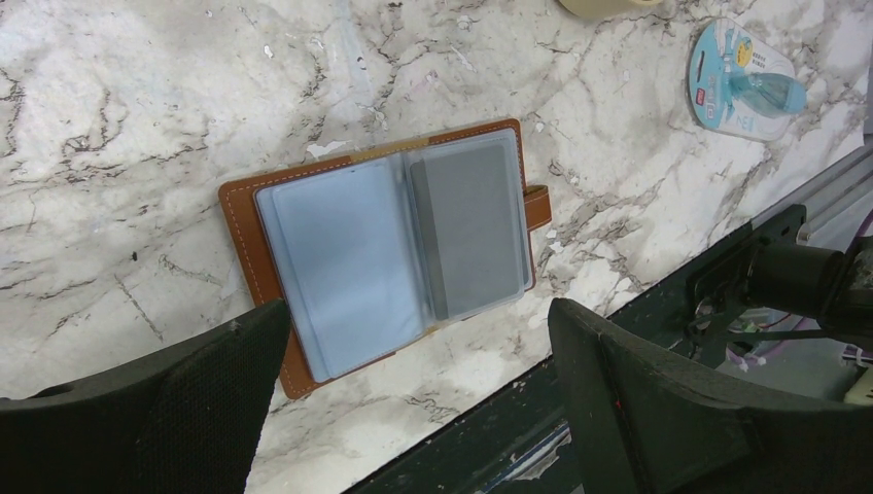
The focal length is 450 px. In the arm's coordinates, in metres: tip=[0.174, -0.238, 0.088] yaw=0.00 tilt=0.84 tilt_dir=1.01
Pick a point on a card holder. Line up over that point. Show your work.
Card holder: at (380, 236)
Where the gripper would land: (348, 268)
Gap right in the picture ~ 0.016 m
Gap up in the picture ~ 0.014 m
Picture right, in the arm's axes = (cos(yaw), sin(yaw)) = (cos(0.00), sin(0.00)) = (1.000, 0.000)
Picture up, in the arm's axes = (-sin(yaw), cos(yaw)) = (0.000, 1.000)
Move = gap right * picture right + gap up * picture up = 0.016 * (1.000, 0.000) + 0.014 * (0.000, 1.000) = (0.016, 0.014) m
Target = tip + move = (0.174, -0.238) + (0.016, 0.014) = (0.190, -0.224) m
Distance to move = sqrt(0.016**2 + 0.014**2) = 0.021 m
Lined up already (within 0.02 m)? 0.021 >= 0.02, so no
